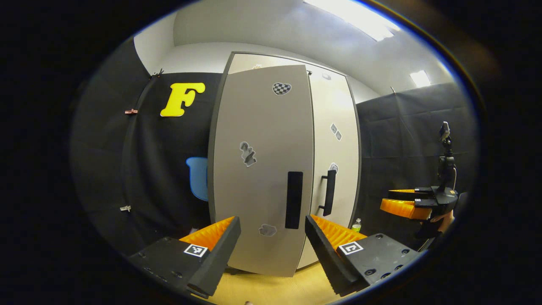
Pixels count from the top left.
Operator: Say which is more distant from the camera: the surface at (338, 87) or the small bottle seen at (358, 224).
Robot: the small bottle seen at (358, 224)
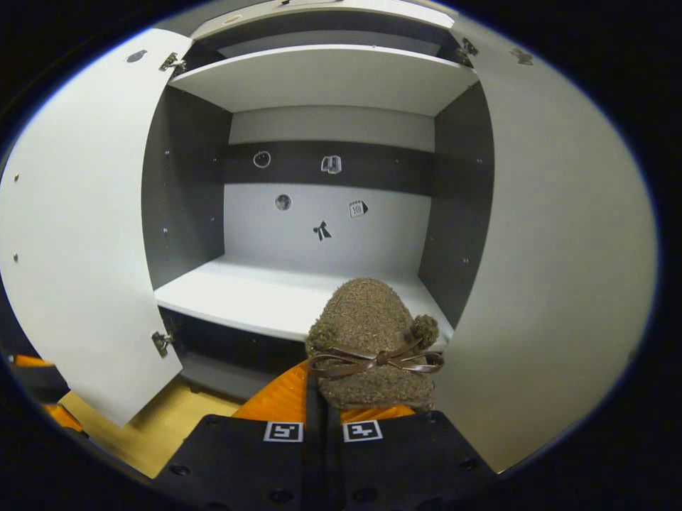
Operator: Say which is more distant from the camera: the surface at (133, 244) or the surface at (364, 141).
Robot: the surface at (364, 141)
